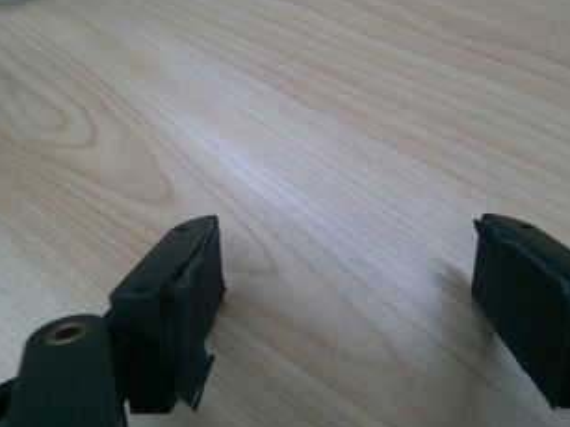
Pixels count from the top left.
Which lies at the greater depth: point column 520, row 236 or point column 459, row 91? I'd go with point column 459, row 91.
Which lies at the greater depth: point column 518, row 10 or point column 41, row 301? I'd go with point column 518, row 10.
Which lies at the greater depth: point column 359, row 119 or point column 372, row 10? I'd go with point column 372, row 10.
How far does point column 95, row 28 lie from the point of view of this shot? Depth: 16.7 cm.
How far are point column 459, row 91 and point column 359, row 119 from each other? About 4.0 cm.
